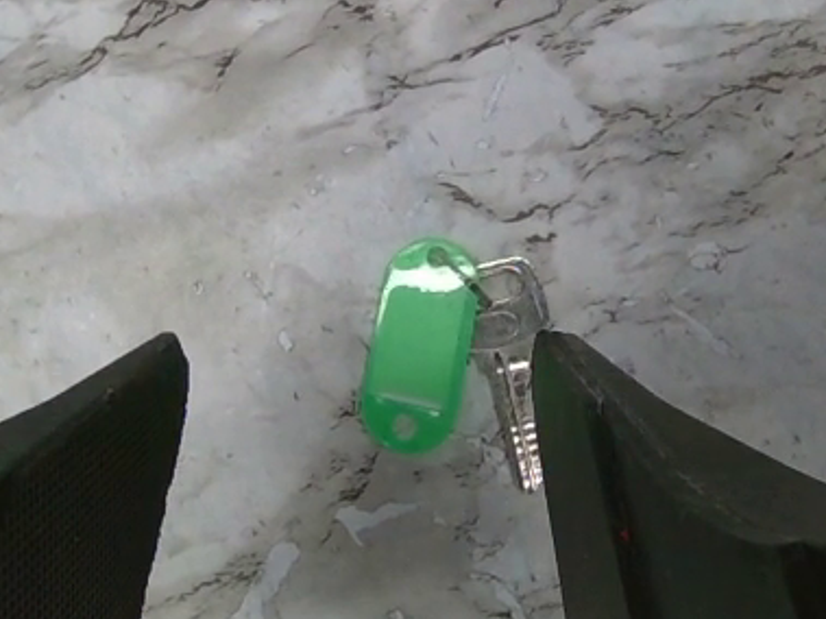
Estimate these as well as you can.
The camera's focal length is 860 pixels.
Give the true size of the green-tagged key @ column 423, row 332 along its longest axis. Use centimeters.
About 4.8 cm.

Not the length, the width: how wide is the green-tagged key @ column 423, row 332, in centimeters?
About 2.2 cm.

